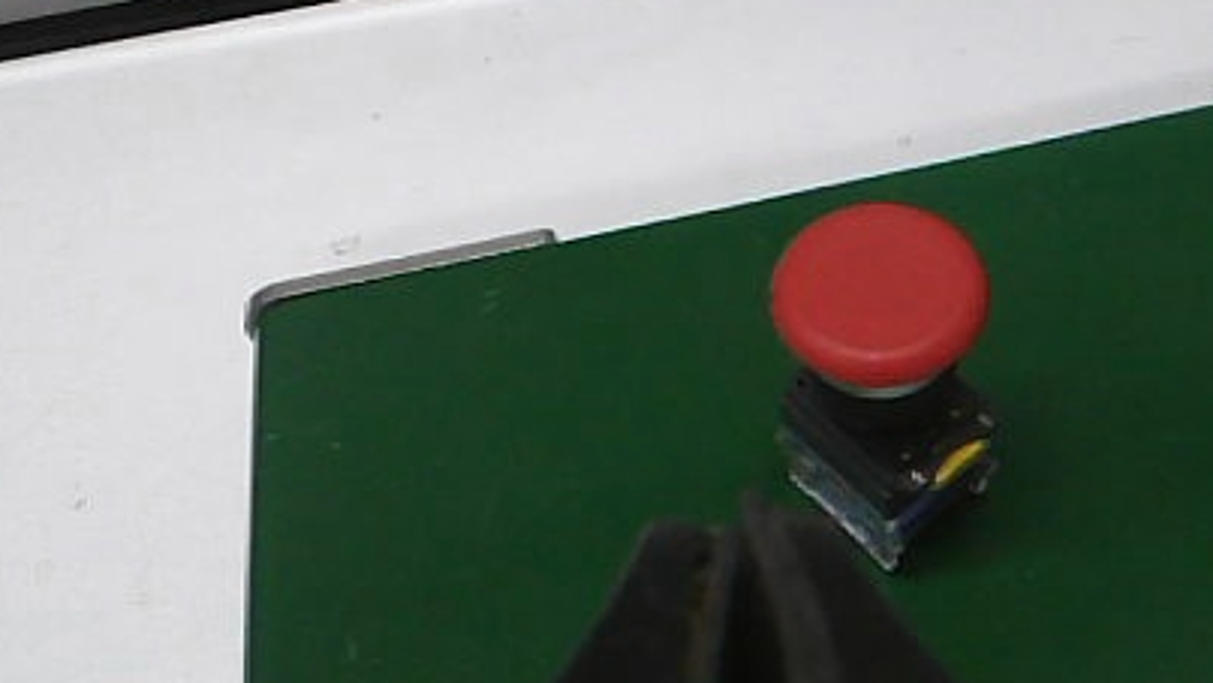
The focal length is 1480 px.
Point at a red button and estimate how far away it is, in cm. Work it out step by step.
Position in the image: (883, 293)
Endpoints: (775, 294), (988, 294)
Size in the image = 988 − 775 = 213 px
True size ≈ 3.8 cm
Distance from the camera = focal length × true size / size in the image = 1480 × 3.8 / 213 = 26.4 cm
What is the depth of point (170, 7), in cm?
54.1
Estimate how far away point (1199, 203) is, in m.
0.356
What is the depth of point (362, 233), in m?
0.472
